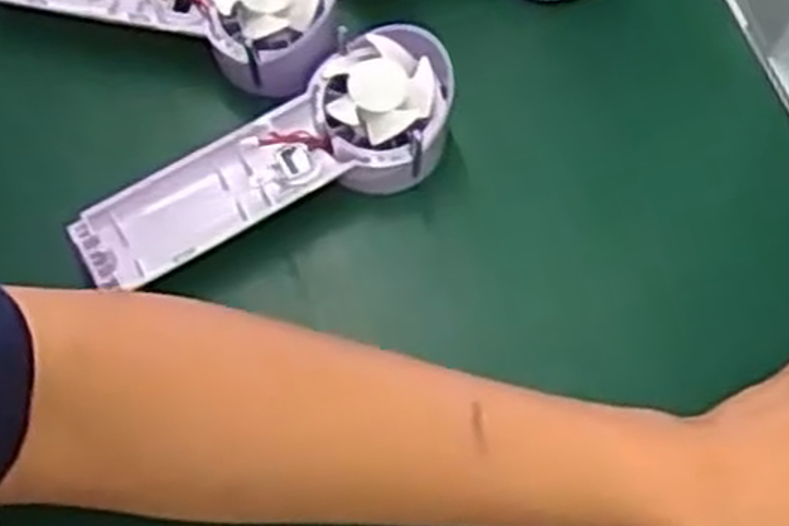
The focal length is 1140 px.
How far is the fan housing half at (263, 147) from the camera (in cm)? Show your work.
Endpoints: (92, 282), (450, 54)
True size ≈ 18.5 cm
Size in pixels = √((450 - 92)² + (282 - 54)²) = 424 px
Distance from the camera = focal length · true size / size in pixels = 1140 · 18.5 / 424 = 49.7 cm
